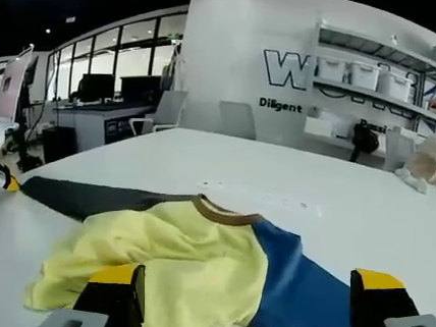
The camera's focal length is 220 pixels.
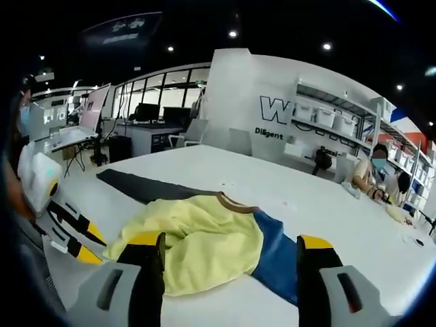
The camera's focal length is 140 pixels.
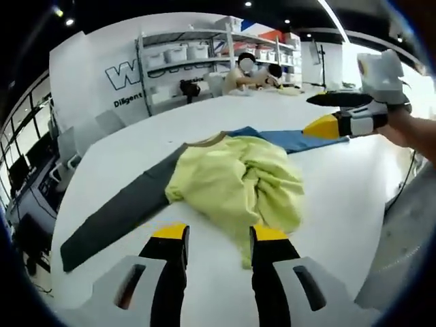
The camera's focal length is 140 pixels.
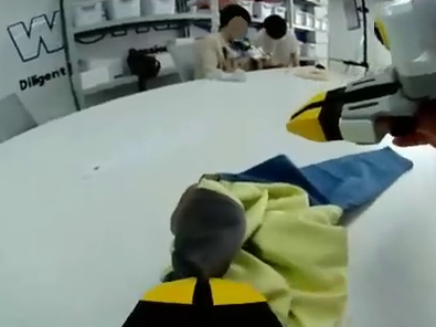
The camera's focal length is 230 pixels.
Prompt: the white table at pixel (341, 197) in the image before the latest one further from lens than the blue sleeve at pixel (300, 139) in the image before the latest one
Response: No.

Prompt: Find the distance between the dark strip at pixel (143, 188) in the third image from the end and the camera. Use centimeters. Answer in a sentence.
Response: The dark strip at pixel (143, 188) in the third image from the end appears at a camera distance of 38.4 cm.

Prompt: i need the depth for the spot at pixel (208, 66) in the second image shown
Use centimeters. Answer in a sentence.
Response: The scene depth at the spot at pixel (208, 66) in the second image shown is 298.1 cm.

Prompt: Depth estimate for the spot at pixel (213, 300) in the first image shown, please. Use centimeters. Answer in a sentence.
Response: The photo places the spot at pixel (213, 300) in the first image shown at a depth of 17.8 cm.

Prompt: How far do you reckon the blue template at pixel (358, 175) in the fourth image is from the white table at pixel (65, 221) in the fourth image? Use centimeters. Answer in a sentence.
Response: Going straight from the blue template at pixel (358, 175) in the fourth image to the white table at pixel (65, 221) in the fourth image covers 45.6 cm.

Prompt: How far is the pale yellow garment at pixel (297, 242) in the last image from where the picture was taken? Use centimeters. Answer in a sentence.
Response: As far as I can tell, the pale yellow garment at pixel (297, 242) in the last image is 17.9 cm from the camera.

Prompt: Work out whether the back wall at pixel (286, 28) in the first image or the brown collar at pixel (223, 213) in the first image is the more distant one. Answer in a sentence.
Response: When the back wall at pixel (286, 28) in the first image and the brown collar at pixel (223, 213) in the first image are compared by camera distance, the farther is the back wall.

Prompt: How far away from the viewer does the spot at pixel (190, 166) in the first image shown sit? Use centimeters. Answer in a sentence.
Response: The spot at pixel (190, 166) in the first image shown appears at a camera distance of 60.7 cm.

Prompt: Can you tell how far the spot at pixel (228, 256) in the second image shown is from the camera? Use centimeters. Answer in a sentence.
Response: The spot at pixel (228, 256) in the second image shown appears at a camera distance of 20.3 cm.

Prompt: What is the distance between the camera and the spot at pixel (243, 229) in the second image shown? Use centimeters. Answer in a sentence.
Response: The photo places the spot at pixel (243, 229) in the second image shown at a depth of 30.4 cm.

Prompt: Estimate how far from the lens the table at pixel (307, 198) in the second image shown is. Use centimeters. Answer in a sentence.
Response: The scene depth at the table at pixel (307, 198) in the second image shown is 52.5 cm.

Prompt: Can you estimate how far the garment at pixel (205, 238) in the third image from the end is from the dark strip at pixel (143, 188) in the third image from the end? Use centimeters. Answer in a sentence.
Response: distance from the dark strip at pixel (143, 188) in the third image from the end to the garment at pixel (205, 238) in the third image from the end is roughly 28.1 cm

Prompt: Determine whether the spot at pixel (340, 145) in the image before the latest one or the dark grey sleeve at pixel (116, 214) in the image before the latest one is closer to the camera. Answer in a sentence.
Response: Between the spot at pixel (340, 145) in the image before the latest one and the dark grey sleeve at pixel (116, 214) in the image before the latest one, the one that comes first in depth is the dark grey sleeve at pixel (116, 214) in the image before the latest one.

